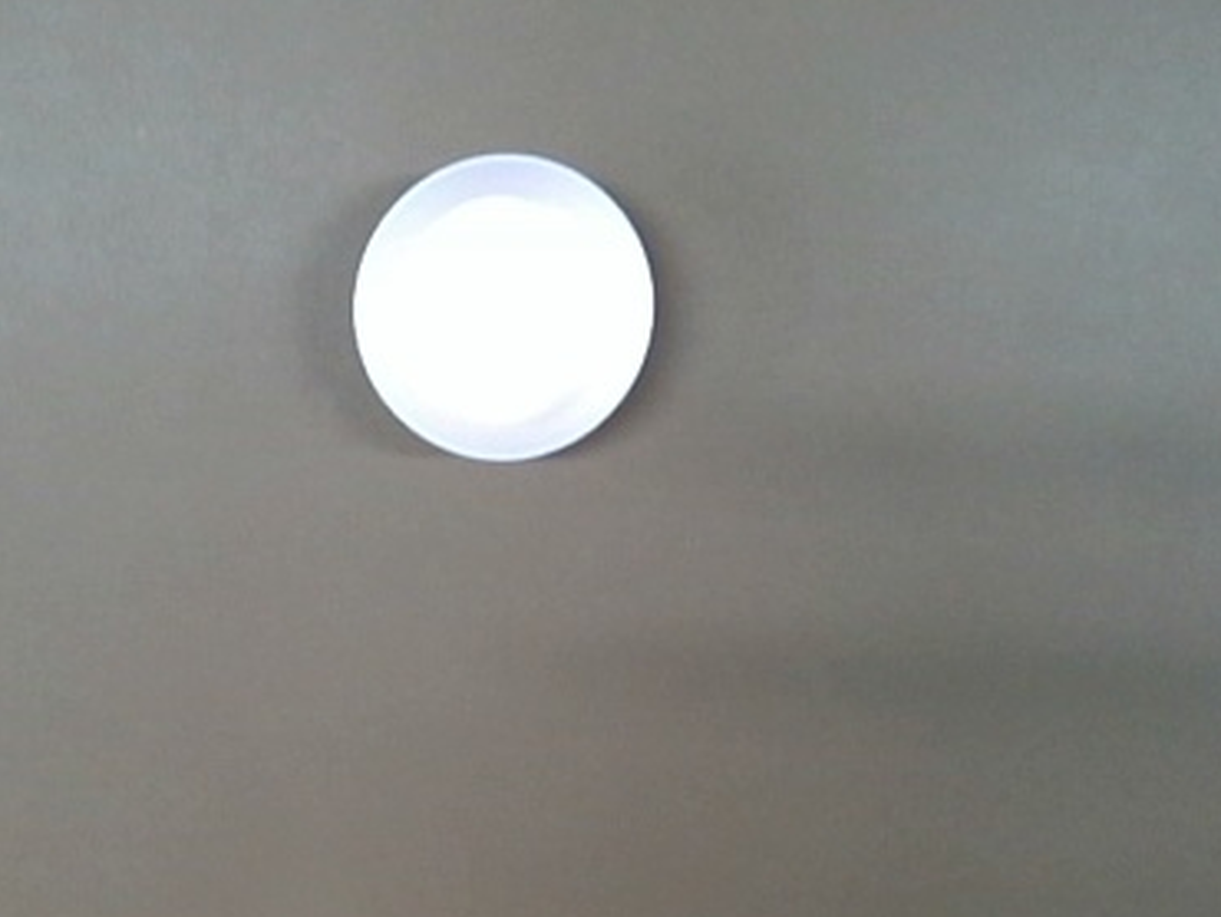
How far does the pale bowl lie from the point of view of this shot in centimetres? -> 55.3 centimetres
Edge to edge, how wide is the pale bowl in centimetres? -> 12.3 centimetres
